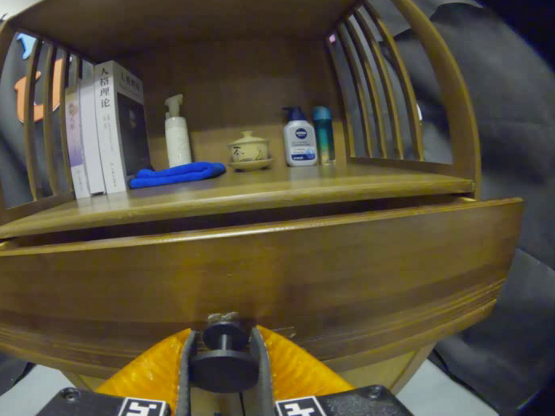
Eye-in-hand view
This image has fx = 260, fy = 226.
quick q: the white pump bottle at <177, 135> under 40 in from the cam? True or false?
true

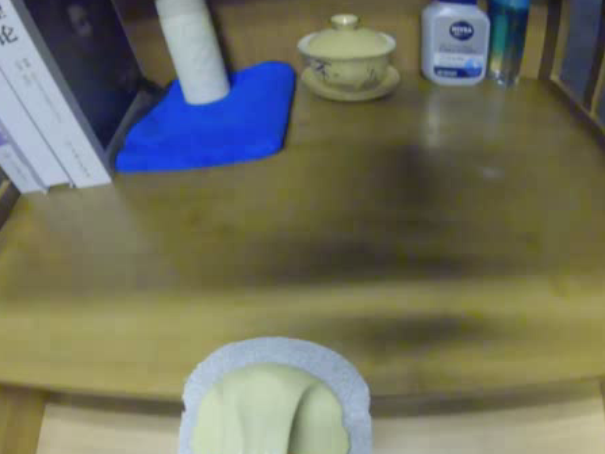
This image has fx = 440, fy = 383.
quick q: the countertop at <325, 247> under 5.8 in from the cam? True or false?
false

